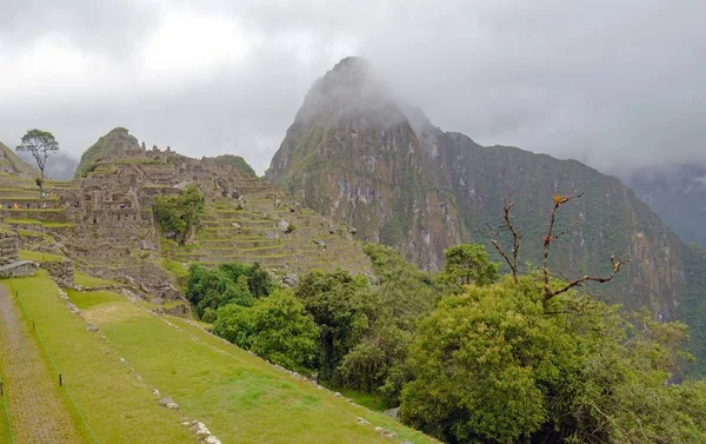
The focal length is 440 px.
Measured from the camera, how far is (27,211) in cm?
4384

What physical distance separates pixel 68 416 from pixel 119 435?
1481mm

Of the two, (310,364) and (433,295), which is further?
(433,295)

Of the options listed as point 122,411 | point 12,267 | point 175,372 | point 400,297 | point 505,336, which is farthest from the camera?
point 400,297

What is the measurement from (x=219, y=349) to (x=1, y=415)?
325 inches

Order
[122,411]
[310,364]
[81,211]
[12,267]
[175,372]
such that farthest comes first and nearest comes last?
1. [81,211]
2. [310,364]
3. [12,267]
4. [175,372]
5. [122,411]

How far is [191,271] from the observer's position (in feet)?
142

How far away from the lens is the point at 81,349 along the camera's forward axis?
13.5 metres

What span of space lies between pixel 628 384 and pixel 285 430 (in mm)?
13141

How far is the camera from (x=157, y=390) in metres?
11.7

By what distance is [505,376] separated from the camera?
1612 centimetres

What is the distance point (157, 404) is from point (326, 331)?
60.7 ft

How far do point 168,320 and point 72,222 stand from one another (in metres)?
31.3

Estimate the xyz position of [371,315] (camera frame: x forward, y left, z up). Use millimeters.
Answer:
(29281, -1214, -6189)

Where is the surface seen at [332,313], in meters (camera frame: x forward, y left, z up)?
(28.64, 1.34, -5.98)

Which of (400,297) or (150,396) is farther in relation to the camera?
(400,297)

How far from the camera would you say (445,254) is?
35625 millimetres

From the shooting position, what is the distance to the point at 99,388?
441 inches

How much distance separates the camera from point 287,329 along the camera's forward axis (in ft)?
80.9

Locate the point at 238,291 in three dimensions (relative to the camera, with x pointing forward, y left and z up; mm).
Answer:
(40938, 10679, -6462)

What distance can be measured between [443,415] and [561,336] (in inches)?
232

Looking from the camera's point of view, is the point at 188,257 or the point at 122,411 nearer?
the point at 122,411

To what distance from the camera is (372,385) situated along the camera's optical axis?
26.7 meters
